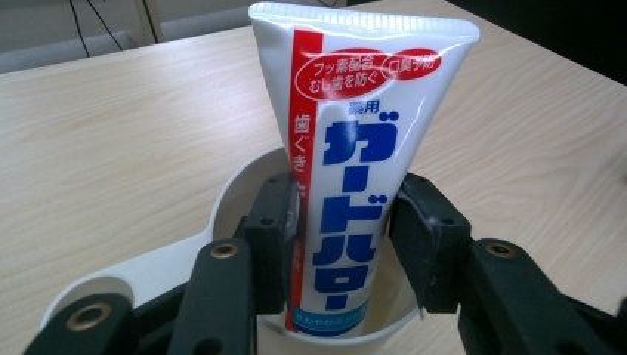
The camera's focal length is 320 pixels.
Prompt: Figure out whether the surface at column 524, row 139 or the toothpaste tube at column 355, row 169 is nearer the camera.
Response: the toothpaste tube at column 355, row 169

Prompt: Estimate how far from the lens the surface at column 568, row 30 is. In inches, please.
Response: 26.9 in

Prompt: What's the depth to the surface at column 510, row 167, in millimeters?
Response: 268 mm

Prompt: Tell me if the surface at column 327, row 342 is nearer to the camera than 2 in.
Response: no

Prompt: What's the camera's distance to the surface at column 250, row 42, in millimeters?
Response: 376 mm

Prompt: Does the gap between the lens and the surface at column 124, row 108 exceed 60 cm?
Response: no

